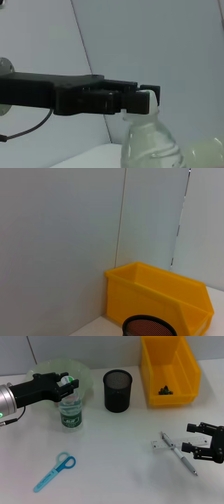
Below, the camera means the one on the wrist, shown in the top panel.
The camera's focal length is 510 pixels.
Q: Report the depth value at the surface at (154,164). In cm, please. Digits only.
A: 44.5
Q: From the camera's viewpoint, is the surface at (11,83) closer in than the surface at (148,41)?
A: Yes.
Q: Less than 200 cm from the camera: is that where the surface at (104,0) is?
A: Yes.
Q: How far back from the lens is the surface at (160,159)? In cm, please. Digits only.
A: 44.5
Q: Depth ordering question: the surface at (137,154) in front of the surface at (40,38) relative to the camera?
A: Yes.
